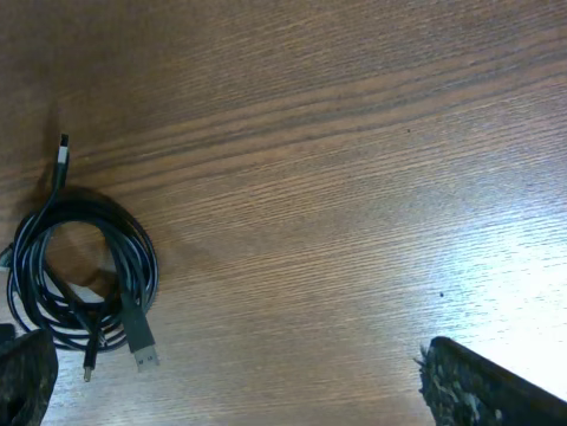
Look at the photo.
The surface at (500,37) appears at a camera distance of 0.218 m.
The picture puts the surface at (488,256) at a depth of 0.245 m.
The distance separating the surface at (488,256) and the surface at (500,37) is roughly 0.124 m.
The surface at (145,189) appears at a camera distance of 0.244 m.
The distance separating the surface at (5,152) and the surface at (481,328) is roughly 0.335 m.
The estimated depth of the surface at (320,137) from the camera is 0.233 m.
